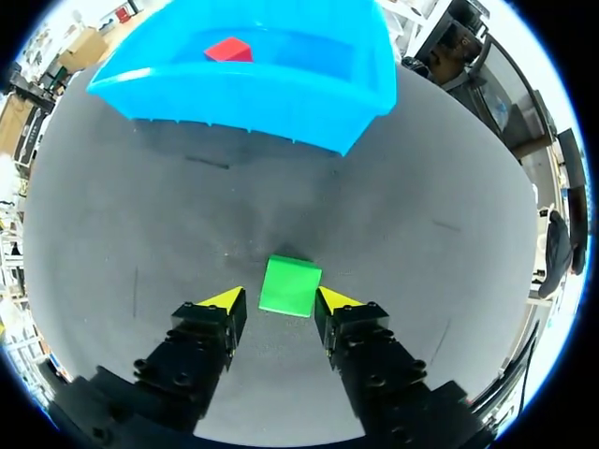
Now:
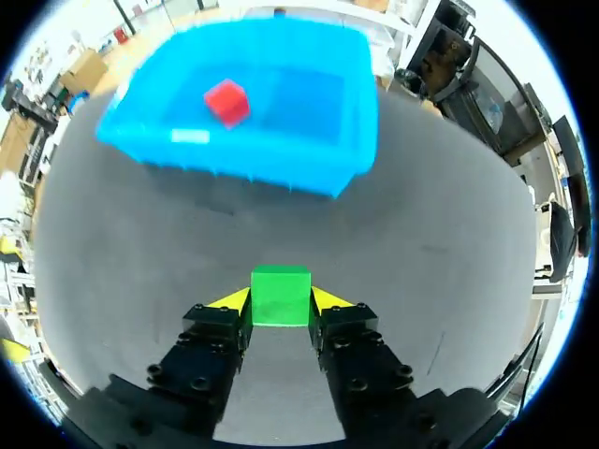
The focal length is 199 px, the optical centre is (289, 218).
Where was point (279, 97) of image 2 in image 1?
[285, 56]
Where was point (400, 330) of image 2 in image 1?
[408, 310]
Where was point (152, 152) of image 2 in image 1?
[145, 104]
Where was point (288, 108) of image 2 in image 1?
[295, 65]
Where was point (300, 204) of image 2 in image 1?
[305, 159]
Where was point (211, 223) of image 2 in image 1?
[203, 178]
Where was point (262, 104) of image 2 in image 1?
[267, 61]
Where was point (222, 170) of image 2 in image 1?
[218, 123]
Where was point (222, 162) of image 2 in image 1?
[220, 108]
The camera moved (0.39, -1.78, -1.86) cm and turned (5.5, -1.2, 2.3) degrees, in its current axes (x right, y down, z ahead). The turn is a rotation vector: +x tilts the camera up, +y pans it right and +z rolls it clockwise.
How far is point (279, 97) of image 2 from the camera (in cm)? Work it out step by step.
Same point in image 1: (285, 56)
Lens distortion: too large to triangulate
Estimated depth ≈ 17.8 cm
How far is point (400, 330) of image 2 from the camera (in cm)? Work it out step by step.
Same point in image 1: (408, 310)
Lens distortion: too large to triangulate
Estimated depth ≈ 13.9 cm
